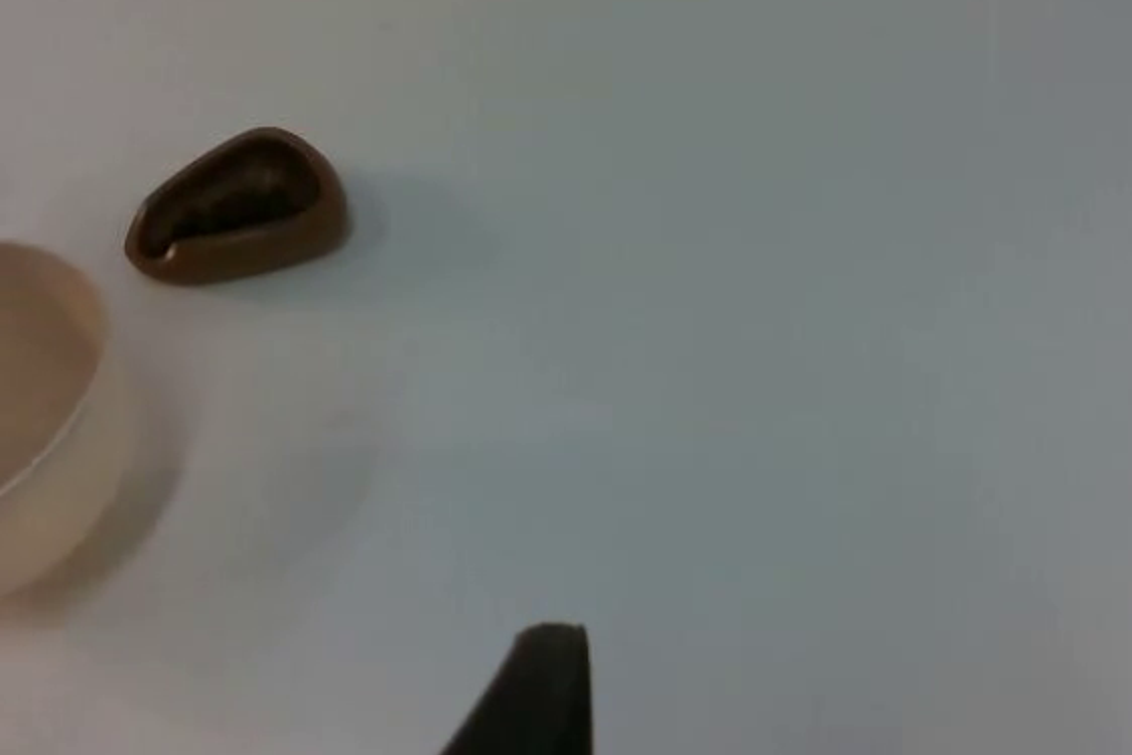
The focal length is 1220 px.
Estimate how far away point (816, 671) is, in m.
0.414
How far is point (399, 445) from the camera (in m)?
0.480
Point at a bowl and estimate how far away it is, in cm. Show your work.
Pixel: (69, 486)
Opposite edges: (66, 262), (66, 556)
Apparent size = 556 - 262 = 294 px
Actual size ≈ 10.8 cm
Depth = focal length × actual size / apparent size = 1220 × 10.8 / 294 = 44.8 cm
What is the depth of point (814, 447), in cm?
47.5
